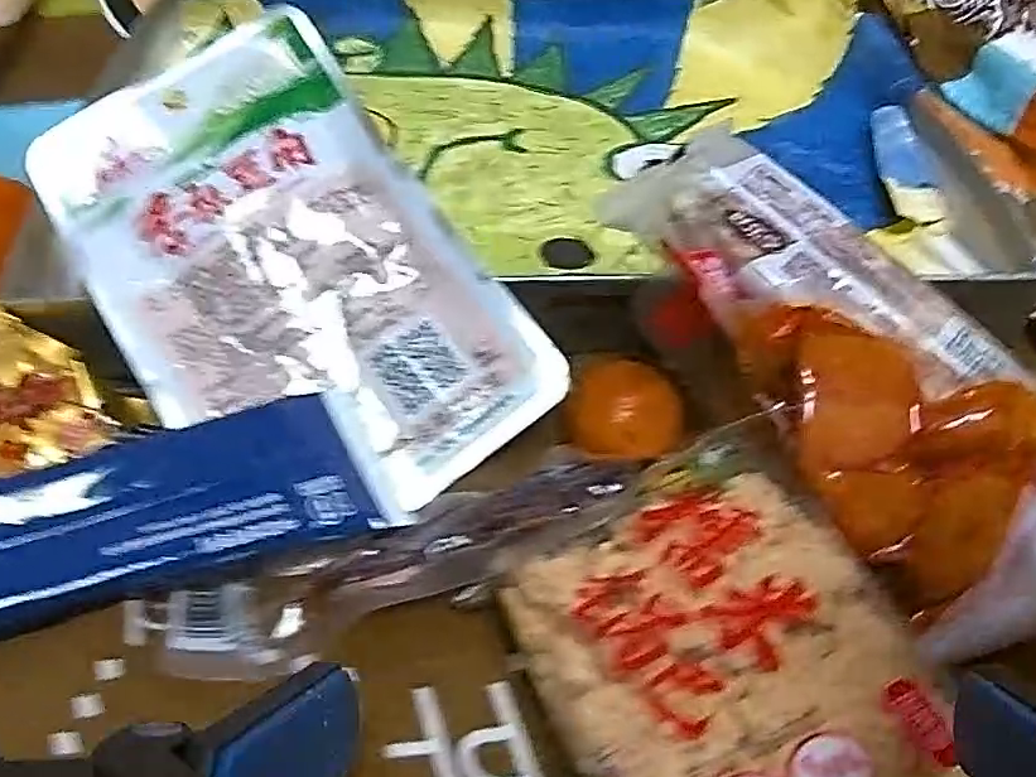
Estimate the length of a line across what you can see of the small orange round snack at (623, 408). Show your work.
Actual size ≈ 3.4 cm
Endpoints: (566, 398), (689, 421)
Apparent size = sqrt((689 - 566)^2 + (421 - 398)^2) = 125 px
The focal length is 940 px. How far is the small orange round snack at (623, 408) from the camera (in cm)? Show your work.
Distance = focal length * actual size / apparent size = 940 * 3.4 / 125 = 25.6 cm
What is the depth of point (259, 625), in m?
0.182
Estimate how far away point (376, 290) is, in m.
0.242
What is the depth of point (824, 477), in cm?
21.1
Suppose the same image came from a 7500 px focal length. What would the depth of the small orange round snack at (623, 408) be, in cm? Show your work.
Distance = focal length * actual size / apparent size = 7500 * 3.4 / 125 = 204.0 cm
